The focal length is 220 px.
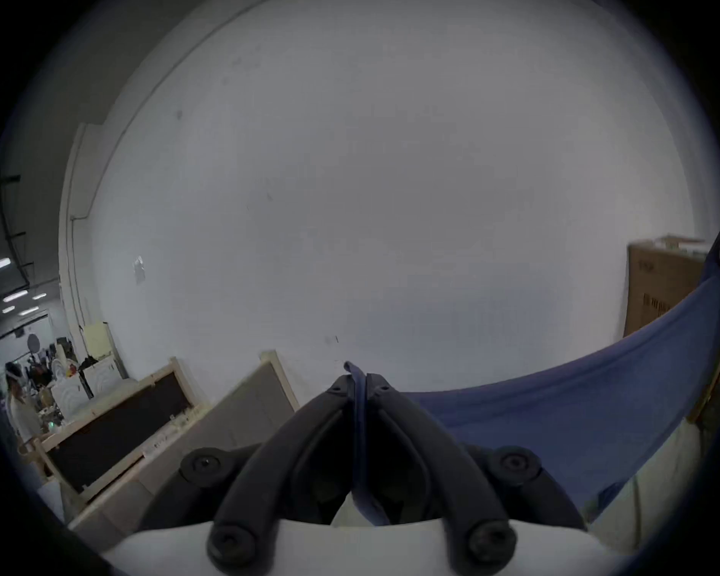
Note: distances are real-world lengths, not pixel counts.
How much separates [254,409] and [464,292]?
29.85 inches

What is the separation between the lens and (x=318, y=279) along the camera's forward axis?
686mm

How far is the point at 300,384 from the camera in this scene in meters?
0.80

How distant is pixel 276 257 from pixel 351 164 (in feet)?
1.29

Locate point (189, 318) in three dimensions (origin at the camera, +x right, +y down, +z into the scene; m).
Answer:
(-0.888, 0.159, 0.895)

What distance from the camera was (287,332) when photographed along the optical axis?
0.76 metres

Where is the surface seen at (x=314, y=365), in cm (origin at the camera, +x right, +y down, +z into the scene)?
(-16.8, 28.9, 76.1)

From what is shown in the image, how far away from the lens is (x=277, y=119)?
598 millimetres

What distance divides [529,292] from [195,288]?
1.34 meters

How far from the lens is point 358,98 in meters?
0.53

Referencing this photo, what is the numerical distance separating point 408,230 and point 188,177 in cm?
105.1

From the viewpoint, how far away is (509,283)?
55.2 cm

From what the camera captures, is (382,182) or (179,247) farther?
(179,247)

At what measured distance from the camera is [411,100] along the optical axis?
493 millimetres

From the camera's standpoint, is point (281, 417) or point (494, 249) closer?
point (494, 249)

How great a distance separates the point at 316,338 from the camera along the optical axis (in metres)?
0.73

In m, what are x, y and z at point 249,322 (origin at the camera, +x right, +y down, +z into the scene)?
(-0.444, 0.138, 0.791)

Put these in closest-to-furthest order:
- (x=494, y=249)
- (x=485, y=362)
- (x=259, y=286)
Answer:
1. (x=494, y=249)
2. (x=485, y=362)
3. (x=259, y=286)

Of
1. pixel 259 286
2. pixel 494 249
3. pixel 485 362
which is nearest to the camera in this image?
pixel 494 249

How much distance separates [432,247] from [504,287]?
25.8 cm

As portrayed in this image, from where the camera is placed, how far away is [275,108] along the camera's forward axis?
23.20 inches

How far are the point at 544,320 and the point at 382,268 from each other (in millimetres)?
571
